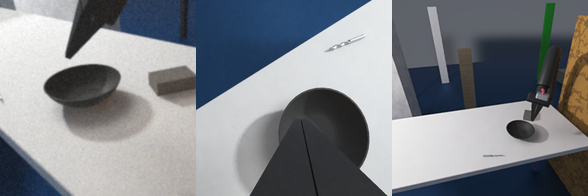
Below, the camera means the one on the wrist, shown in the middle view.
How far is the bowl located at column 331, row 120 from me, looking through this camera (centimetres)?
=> 26.0 centimetres
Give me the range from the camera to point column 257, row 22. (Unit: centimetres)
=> 116.7 centimetres
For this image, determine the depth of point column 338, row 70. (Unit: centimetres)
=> 29.3 centimetres
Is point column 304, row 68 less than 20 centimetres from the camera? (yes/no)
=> No
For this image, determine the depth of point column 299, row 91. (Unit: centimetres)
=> 26.6 centimetres
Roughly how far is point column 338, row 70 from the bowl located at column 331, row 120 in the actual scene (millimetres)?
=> 114 millimetres
